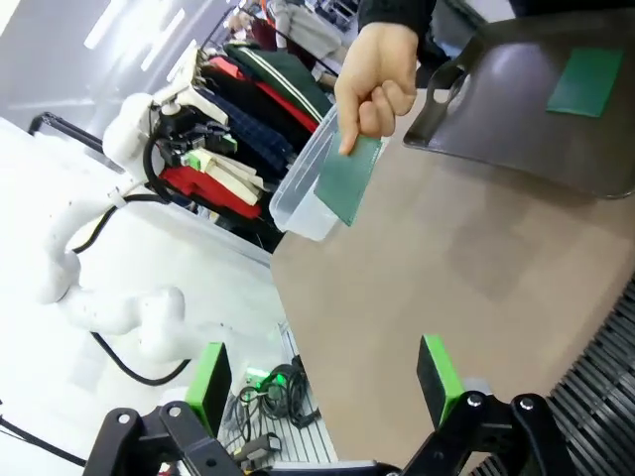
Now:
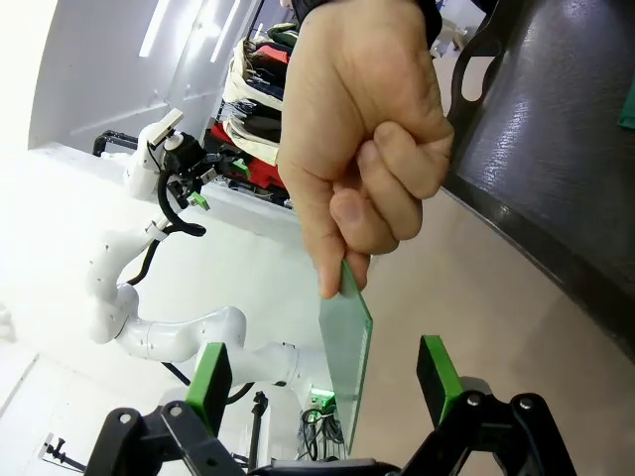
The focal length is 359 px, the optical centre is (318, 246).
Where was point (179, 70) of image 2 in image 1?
[113, 72]
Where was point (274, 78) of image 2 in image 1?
[219, 89]
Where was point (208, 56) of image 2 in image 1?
[140, 63]
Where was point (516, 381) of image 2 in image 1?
[476, 281]
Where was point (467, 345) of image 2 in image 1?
[430, 272]
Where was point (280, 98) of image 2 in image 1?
[222, 109]
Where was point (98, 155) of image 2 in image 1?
[32, 134]
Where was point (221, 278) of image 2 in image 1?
[136, 277]
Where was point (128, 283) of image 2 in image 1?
[73, 250]
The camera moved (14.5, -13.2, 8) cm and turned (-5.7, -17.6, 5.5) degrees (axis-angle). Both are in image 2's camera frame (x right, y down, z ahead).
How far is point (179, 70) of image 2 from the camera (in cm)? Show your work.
Match in image 1: (113, 72)
Lens distortion: too large to triangulate
Depth ≈ 366.3 cm
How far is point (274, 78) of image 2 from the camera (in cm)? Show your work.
Match in image 1: (219, 89)
Lens distortion: too large to triangulate
Depth ≈ 160.5 cm
